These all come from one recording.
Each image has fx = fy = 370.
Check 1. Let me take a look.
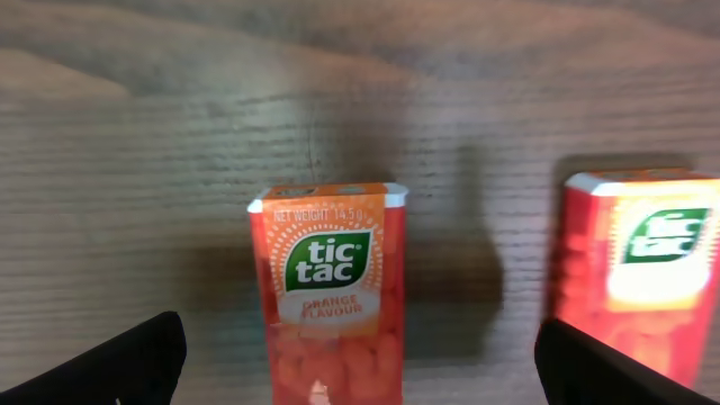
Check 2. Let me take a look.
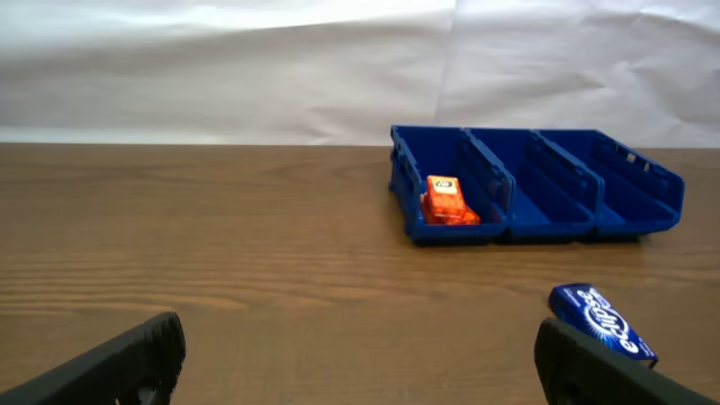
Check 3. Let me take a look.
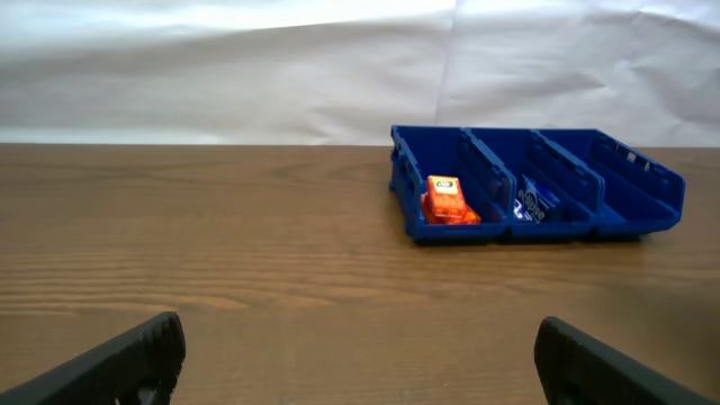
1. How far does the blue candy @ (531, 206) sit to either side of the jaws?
About 19.7 cm right.
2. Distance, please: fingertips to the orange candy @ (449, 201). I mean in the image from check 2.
Approximately 31.6 cm.
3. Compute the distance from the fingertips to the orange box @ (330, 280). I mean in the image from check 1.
Roughly 1.9 cm.
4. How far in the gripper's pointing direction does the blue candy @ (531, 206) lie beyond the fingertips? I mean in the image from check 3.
Around 33.7 cm forward.
